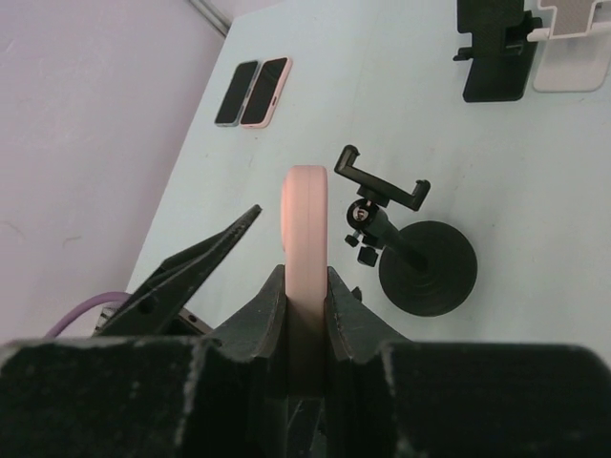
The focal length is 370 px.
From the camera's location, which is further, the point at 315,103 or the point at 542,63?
the point at 315,103

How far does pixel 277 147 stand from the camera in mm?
658

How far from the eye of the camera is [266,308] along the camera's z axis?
0.322 ft

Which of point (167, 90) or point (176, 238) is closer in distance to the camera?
point (176, 238)

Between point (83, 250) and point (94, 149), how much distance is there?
0.206 m

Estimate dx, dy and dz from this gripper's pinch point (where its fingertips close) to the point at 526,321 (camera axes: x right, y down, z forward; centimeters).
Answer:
(21.5, 7.1, 21.6)

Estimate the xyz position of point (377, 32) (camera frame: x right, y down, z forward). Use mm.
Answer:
(112, -328, 611)

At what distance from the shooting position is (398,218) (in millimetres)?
481

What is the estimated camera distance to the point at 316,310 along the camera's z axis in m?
0.107

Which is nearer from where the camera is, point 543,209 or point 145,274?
point 543,209

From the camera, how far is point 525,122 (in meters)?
0.428

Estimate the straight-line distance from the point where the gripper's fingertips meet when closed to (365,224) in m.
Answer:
0.163

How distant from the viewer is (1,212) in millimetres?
644

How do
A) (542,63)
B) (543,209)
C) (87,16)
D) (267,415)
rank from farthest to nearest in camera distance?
1. (87,16)
2. (542,63)
3. (543,209)
4. (267,415)

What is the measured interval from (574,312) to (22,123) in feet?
2.811

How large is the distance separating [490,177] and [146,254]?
0.665 meters

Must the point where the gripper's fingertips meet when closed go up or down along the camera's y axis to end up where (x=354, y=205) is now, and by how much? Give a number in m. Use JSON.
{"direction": "up", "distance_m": 0.039}

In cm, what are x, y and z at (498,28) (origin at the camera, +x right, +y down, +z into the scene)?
(20.6, -22.2, 40.2)

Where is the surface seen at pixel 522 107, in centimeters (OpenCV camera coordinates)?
(25.1, -14.7, 43.6)

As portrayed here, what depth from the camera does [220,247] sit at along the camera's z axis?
0.695 feet

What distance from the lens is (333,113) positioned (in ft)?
1.995

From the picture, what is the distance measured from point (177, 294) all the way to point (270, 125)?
54.6 cm

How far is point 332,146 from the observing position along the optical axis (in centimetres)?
58.6

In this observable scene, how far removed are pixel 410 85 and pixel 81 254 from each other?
0.694 metres

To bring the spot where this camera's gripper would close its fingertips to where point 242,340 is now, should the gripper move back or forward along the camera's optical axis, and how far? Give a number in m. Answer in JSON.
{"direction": "back", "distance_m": 0.072}

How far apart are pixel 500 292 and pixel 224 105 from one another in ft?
2.094

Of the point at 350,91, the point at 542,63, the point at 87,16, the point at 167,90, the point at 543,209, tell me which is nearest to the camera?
the point at 543,209
